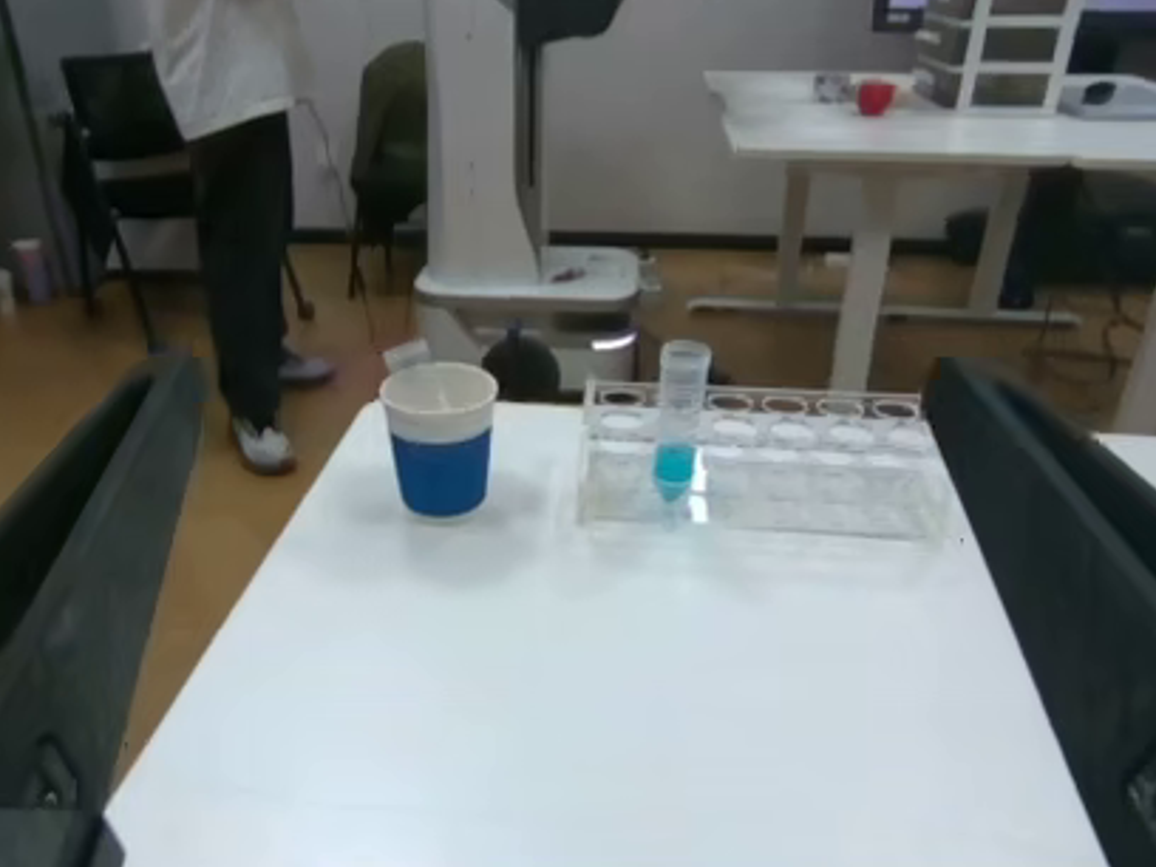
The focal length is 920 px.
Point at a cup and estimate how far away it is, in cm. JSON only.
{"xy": [437, 398], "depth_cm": 62.7}
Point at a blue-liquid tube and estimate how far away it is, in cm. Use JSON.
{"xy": [684, 355], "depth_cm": 57.3}
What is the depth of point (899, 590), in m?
0.553
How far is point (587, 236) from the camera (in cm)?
362.0
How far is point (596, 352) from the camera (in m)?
2.287
